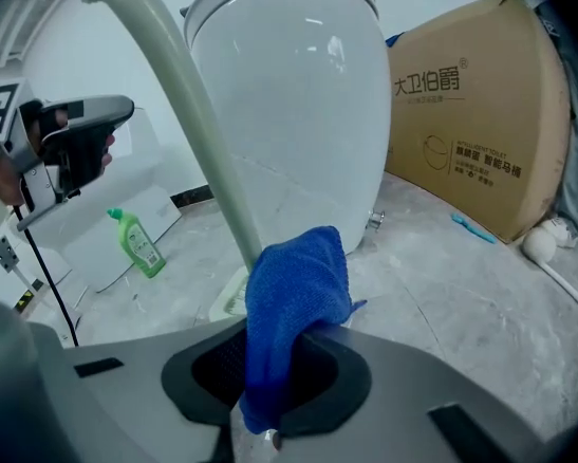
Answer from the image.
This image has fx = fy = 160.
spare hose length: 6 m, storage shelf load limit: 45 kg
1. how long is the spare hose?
6 m
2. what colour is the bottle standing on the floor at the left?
The bottle is green.
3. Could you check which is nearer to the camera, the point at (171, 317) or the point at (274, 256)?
point at (274, 256)
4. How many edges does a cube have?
12 edges
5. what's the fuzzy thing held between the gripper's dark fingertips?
A blue cloth.
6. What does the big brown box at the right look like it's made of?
It looks like cardboard.
